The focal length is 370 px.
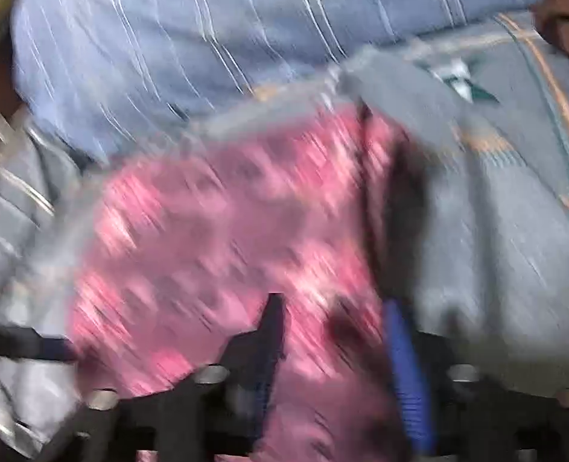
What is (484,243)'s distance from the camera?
0.498 feet

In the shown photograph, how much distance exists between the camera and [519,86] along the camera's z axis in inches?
8.07

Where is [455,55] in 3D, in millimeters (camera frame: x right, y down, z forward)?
(147, -154, 274)

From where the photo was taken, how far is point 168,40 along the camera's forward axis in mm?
495

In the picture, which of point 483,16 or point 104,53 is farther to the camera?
point 104,53

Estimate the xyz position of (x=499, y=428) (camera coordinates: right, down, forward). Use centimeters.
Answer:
(3.9, 3.9, 5.5)

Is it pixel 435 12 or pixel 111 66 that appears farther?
pixel 111 66

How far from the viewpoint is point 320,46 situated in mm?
421

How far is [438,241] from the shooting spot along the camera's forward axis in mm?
167

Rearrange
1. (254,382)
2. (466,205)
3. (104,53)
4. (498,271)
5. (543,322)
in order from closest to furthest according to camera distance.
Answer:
(254,382) < (543,322) < (498,271) < (466,205) < (104,53)

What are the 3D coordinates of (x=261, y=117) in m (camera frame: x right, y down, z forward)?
(-0.027, -0.125, 0.400)

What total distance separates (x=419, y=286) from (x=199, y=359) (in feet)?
0.35

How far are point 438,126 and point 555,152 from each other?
0.263 ft

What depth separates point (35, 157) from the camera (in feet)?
2.22

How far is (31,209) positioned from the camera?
24.45 inches

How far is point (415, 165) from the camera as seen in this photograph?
20.6 cm

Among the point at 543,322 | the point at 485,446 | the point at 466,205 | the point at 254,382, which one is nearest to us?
the point at 485,446

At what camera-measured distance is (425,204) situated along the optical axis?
0.609ft

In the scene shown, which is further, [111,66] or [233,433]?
[111,66]

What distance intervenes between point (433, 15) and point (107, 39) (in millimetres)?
524

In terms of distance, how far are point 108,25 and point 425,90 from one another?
21.64 inches

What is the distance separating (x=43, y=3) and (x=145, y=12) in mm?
326

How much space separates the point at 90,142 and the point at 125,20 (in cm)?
27.5
